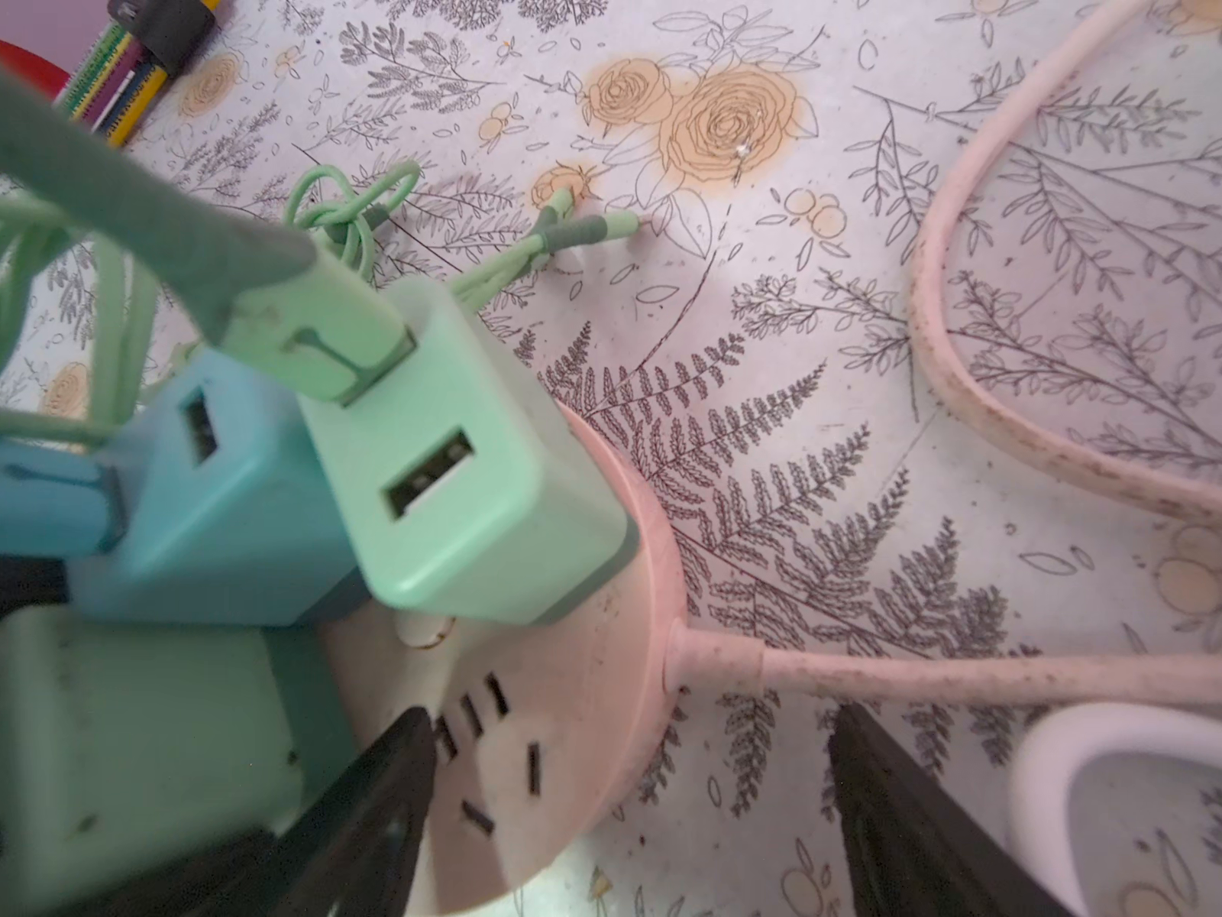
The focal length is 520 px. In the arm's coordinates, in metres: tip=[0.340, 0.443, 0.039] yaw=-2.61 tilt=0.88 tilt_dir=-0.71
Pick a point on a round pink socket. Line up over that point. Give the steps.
Round pink socket: at (585, 636)
Going straight down, the gripper lands at: (629, 737)
Gap right in the image ≈ -0.006 m
Gap up in the image ≈ 0.016 m
Image right, in the arm's axes = (cos(yaw), sin(yaw)) = (cos(-2.61), sin(-2.61)) = (-0.862, -0.507)
Image up, in the arm's axes = (-sin(yaw), cos(yaw)) = (0.507, -0.862)
Move = gap right * image right + gap up * image up = -0.006 * (-0.862, -0.507) + 0.016 * (0.507, -0.862) = (0.013, -0.011) m
New position = tip + move = (0.340, 0.443) + (0.013, -0.011) = (0.353, 0.432) m
Distance to move = sqrt(0.013^2 + (-0.011)^2) = 0.017 m
Lined up already (within 0.02 m)? 0.017 < 0.02, so yes
